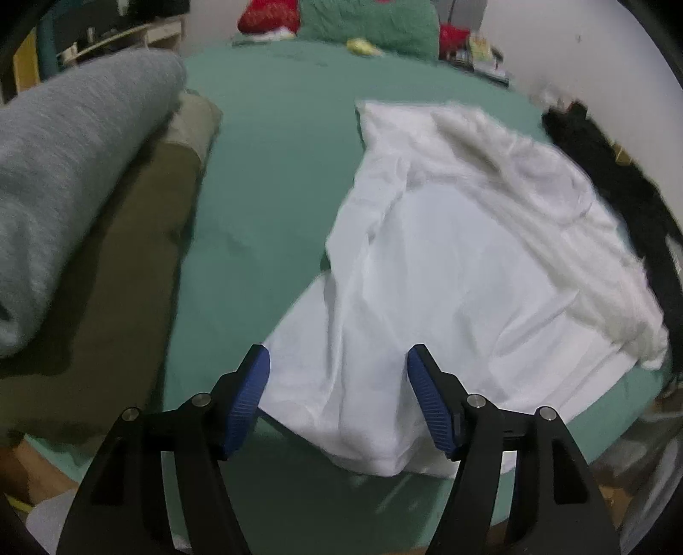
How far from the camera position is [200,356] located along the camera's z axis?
129mm

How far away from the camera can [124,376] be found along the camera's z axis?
0.082 metres

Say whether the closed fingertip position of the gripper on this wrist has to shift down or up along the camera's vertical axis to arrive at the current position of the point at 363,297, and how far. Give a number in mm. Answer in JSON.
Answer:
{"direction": "up", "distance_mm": 25}

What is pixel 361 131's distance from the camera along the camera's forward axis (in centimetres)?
28.4

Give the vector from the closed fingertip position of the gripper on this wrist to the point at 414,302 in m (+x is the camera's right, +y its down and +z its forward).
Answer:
(0.046, -0.022, 0.018)

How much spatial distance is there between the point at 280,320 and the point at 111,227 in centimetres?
10.9

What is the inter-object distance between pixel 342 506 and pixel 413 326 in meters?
0.105

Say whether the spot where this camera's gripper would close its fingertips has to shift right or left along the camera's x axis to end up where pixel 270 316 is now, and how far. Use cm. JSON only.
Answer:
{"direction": "left", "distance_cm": 3.8}

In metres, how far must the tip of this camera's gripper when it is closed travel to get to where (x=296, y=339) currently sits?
0.020

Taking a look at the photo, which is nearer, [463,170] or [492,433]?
[492,433]

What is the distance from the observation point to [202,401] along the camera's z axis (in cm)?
7.2

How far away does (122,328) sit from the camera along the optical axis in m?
0.088

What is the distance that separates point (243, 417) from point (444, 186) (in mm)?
231

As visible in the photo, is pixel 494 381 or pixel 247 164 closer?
pixel 494 381

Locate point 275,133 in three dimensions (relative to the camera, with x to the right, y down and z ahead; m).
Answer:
(-0.068, -0.164, 0.261)

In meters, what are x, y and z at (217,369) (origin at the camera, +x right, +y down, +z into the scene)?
(-0.064, 0.049, 0.128)

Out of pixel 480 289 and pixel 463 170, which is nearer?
pixel 480 289

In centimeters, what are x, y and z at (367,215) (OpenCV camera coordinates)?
(2.1, -4.3, 17.2)

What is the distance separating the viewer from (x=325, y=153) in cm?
24.5

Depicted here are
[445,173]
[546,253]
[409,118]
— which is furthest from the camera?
[409,118]

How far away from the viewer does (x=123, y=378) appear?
0.266 feet

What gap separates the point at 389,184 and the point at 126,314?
0.196 metres

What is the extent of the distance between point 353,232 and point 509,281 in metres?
0.121

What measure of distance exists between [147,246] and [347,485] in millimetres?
160

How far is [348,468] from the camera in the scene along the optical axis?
0.104 metres

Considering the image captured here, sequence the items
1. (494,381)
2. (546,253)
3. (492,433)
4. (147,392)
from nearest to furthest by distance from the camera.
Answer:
(492,433), (147,392), (494,381), (546,253)

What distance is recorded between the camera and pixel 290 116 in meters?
0.290
